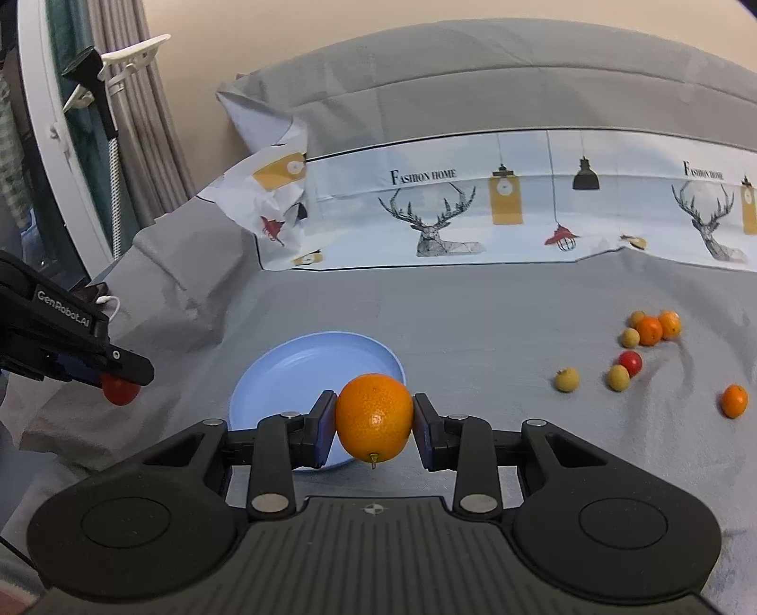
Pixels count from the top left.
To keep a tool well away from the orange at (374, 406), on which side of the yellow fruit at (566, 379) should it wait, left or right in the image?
right
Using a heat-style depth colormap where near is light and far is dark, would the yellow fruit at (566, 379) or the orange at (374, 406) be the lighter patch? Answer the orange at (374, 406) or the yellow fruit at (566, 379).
the orange
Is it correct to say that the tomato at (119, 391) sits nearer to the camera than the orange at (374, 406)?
no
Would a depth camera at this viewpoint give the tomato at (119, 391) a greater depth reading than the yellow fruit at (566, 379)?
no
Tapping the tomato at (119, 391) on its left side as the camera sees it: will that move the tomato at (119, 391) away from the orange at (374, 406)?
no
